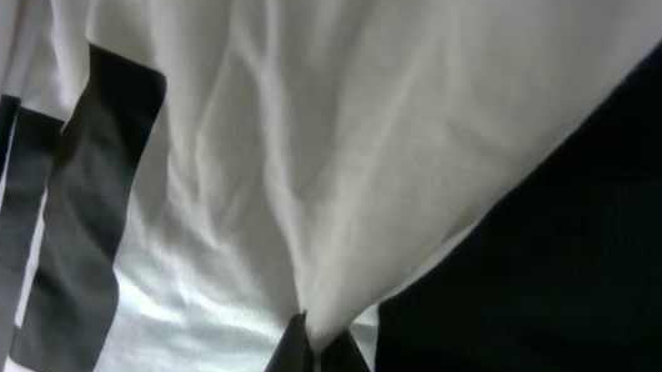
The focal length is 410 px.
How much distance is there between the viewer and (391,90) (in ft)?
0.28

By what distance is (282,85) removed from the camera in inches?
3.46

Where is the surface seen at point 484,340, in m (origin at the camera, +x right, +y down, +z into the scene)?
(0.036, 0.037, 0.097)

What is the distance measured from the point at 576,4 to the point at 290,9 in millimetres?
54

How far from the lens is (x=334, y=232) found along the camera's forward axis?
9.4 centimetres

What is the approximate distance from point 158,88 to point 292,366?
0.07 metres

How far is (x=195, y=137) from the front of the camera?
93 mm

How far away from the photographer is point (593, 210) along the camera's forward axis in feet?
0.28

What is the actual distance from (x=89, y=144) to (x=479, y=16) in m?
0.09

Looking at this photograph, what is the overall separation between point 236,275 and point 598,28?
0.296 feet

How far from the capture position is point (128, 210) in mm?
98

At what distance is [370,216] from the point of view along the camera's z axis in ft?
0.30

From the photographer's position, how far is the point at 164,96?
93 mm

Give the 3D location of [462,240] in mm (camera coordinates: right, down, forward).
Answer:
(30, 13, 94)

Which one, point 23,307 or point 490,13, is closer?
point 490,13

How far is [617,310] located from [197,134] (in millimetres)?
100

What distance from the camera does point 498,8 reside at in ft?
0.26

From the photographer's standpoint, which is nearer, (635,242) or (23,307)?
(635,242)

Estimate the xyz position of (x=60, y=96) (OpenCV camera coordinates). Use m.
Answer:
(-0.066, -0.022, 0.097)

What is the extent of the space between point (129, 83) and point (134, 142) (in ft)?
0.05

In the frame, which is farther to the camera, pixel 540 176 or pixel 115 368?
pixel 115 368
